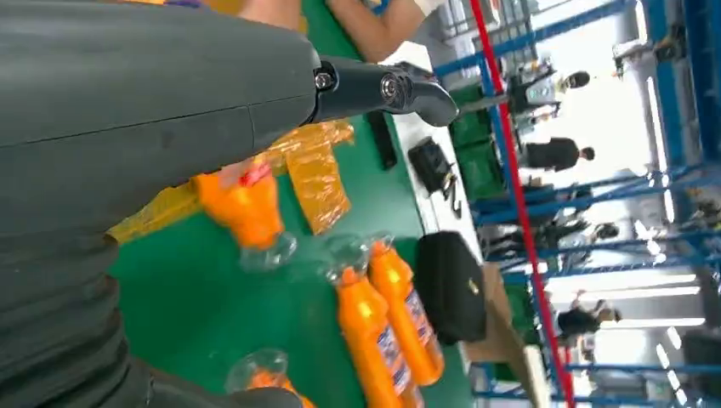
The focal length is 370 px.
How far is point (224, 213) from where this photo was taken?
37.9 centimetres

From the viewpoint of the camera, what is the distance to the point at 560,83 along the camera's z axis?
12.894 feet

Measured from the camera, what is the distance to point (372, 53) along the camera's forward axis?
0.88 meters

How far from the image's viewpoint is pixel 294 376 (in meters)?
0.46

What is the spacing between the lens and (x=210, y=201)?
14.67 inches

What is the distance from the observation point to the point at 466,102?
2637 millimetres

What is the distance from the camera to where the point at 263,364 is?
1.273 ft

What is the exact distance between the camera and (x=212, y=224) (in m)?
0.41
